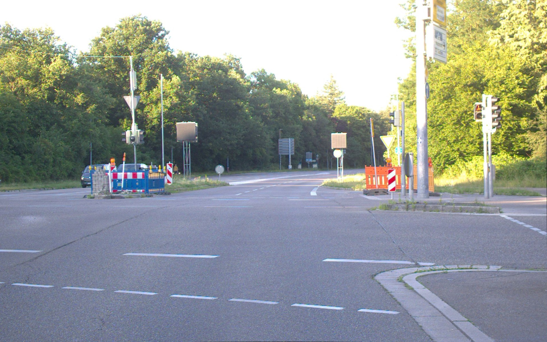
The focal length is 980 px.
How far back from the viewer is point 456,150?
60.5m

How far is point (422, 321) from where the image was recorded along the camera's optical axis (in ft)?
29.0

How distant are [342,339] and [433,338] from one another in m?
0.77

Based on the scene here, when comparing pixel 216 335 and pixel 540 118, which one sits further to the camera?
pixel 540 118

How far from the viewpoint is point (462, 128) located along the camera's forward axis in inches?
2364

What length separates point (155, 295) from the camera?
10.4 m

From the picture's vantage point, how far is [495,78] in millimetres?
60859

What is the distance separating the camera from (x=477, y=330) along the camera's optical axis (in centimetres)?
832

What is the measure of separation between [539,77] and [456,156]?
8.15m

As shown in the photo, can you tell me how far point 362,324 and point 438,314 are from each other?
36.3 inches

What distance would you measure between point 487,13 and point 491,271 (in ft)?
216

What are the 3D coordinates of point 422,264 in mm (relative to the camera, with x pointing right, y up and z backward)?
(2004, -1276, -12926)

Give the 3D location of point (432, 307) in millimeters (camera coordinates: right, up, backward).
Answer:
(1570, -1354, -9522)

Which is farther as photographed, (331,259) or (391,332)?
(331,259)

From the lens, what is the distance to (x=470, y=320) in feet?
28.8

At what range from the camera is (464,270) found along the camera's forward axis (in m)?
12.3

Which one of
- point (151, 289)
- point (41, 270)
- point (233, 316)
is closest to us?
point (233, 316)

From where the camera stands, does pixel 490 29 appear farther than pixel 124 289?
Yes

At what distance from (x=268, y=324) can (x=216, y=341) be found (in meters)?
0.82

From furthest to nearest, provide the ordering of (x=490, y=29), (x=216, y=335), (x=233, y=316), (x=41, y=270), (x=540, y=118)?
1. (x=490, y=29)
2. (x=540, y=118)
3. (x=41, y=270)
4. (x=233, y=316)
5. (x=216, y=335)

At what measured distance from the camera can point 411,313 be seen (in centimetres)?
923

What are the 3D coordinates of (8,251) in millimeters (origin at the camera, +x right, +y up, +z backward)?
(-4112, -1302, -15235)

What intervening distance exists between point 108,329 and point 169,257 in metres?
5.48
